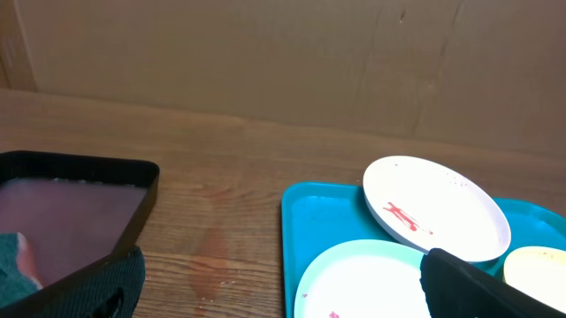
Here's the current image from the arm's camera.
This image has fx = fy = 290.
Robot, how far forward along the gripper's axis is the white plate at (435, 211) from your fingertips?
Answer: 25.6cm
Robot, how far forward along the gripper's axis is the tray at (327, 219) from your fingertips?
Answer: 22.1cm
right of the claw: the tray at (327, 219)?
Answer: yes
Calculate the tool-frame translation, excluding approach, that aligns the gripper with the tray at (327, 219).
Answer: right: 5.5cm and down: 15.4cm
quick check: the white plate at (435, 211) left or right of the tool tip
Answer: right
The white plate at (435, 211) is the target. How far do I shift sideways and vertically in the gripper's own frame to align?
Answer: right: 21.1cm and down: 16.8cm
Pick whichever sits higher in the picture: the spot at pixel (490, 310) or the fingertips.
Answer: the fingertips
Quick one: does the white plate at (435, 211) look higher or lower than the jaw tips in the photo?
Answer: higher
